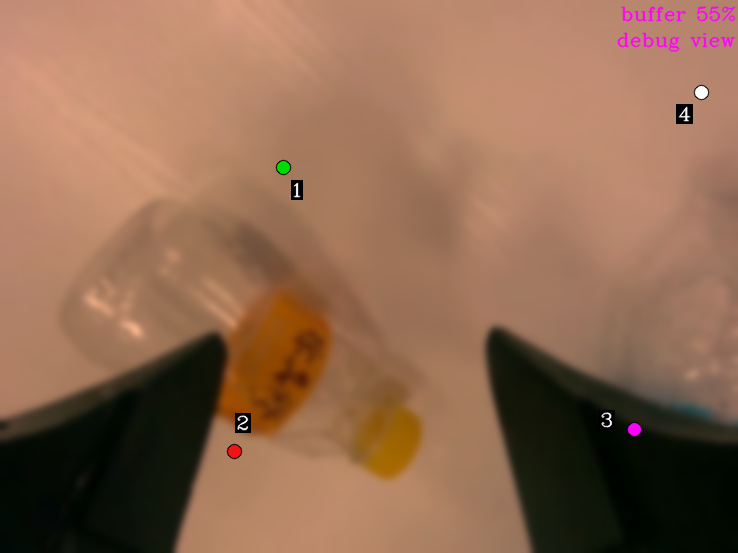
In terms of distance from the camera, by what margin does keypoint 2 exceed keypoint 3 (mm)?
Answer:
170
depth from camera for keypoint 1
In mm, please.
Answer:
193
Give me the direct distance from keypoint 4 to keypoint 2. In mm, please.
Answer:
270
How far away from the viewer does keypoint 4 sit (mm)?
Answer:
183
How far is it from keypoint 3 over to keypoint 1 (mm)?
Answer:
163
